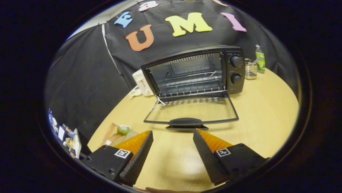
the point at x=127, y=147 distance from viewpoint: 8.4 cm.
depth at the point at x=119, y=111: 42.9 cm.
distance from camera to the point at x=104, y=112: 79.4 cm.
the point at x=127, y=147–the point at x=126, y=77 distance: 98.3 cm.
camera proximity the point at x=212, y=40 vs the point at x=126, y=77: The point at x=212, y=40.
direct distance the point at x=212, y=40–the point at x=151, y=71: 57.7 cm.
